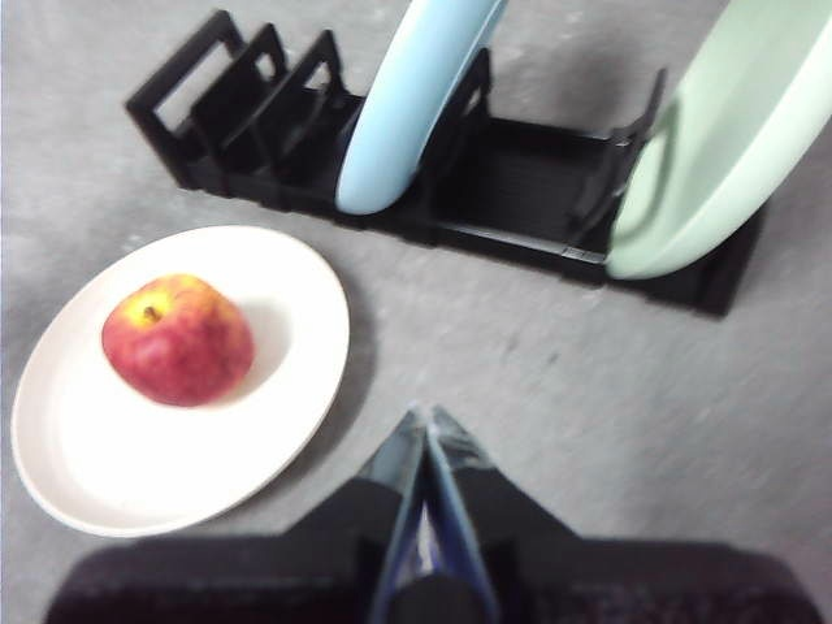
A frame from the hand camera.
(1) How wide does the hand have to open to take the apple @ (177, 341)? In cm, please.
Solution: 7.3 cm.
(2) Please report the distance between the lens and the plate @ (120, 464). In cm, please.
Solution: 32.5 cm.
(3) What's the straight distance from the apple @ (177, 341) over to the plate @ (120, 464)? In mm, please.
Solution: 86 mm.
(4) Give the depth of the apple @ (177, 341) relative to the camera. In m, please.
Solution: 0.297 m.
